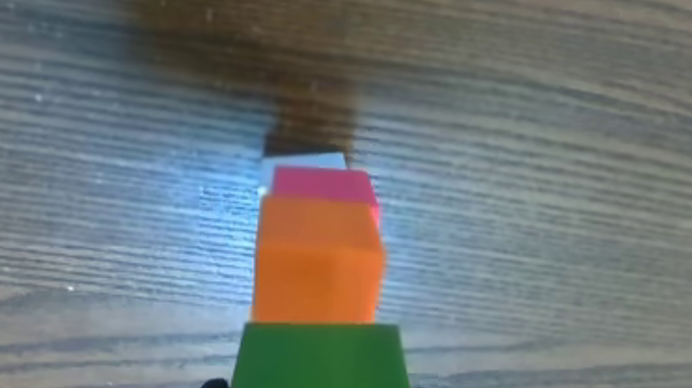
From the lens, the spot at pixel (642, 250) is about 21.5 cm away.
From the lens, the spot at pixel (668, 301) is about 22.3 cm away.
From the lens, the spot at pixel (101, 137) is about 18.2 cm away.
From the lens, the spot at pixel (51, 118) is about 17.9 cm away.
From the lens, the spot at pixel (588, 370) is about 23.1 cm away.
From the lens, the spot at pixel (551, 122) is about 19.5 cm away.
